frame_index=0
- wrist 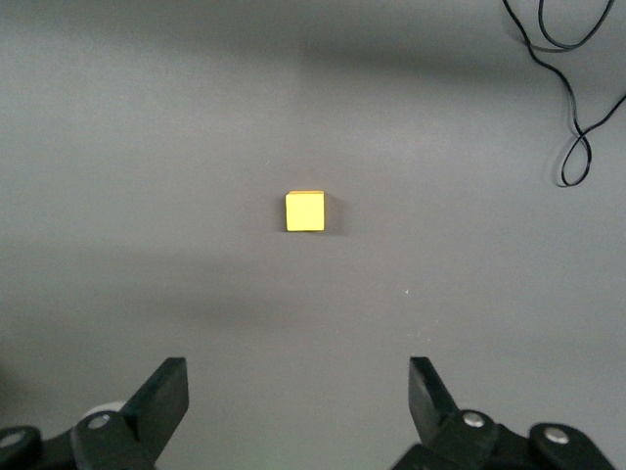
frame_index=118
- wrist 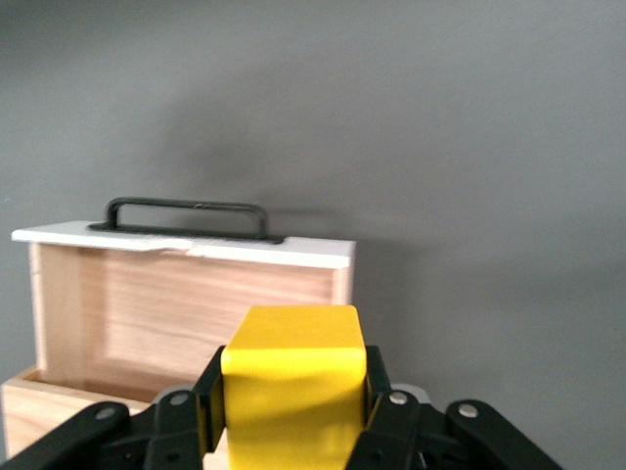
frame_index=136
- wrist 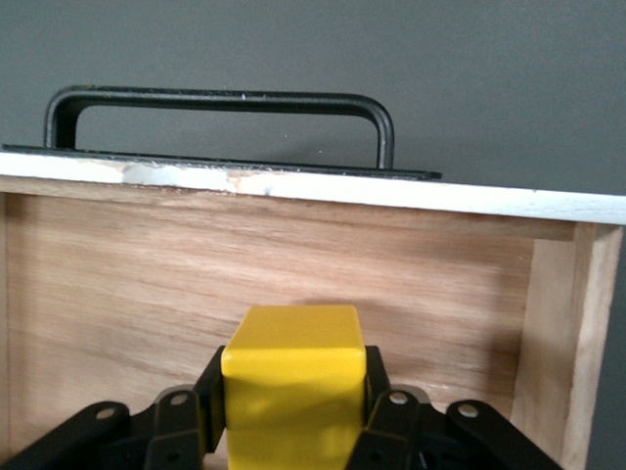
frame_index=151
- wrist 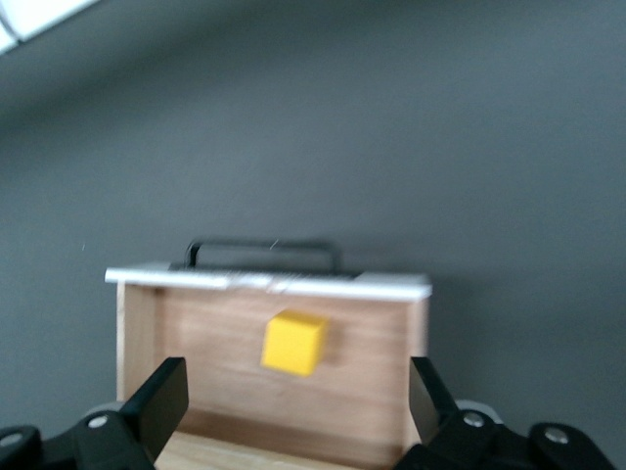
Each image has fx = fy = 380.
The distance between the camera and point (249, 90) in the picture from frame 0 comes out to 20.8 in.
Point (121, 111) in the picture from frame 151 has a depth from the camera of 22.0 in.
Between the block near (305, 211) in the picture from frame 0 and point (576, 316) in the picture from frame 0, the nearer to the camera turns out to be the block near (305, 211) in the picture from frame 0.
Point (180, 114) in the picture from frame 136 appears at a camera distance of 12.2 in.
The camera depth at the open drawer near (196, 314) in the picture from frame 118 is 16.0 in.
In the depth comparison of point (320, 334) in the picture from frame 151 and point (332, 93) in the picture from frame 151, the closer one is point (320, 334) in the picture from frame 151.
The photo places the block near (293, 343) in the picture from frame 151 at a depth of 14.9 in.
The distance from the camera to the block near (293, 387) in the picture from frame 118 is 4.9 in.
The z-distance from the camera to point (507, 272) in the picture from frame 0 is 22.3 in.
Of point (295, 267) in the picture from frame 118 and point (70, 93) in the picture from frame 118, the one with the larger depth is point (70, 93) in the picture from frame 118.
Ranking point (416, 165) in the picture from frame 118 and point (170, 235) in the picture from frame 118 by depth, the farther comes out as point (416, 165) in the picture from frame 118.
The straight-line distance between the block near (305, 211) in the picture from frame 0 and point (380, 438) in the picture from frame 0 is 15.8 in.
